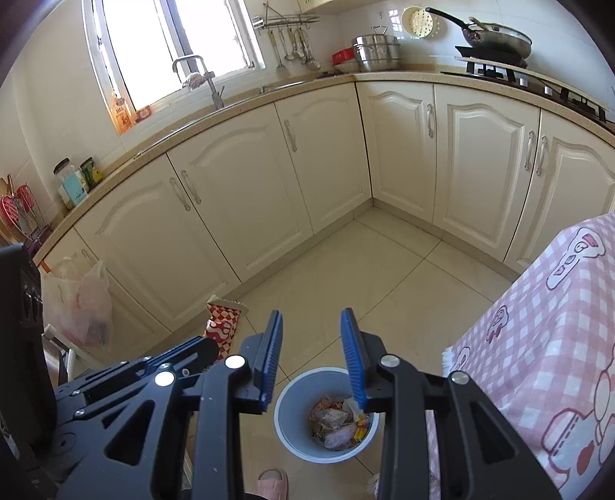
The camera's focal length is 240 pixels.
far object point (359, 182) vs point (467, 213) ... Point (359, 182)
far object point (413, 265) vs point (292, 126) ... Point (413, 265)
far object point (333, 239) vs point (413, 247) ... Point (333, 239)
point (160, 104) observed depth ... 91.4 cm
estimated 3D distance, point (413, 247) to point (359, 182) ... 44.7 cm
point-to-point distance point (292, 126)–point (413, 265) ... 79.2 cm
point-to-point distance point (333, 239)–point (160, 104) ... 126.5 cm
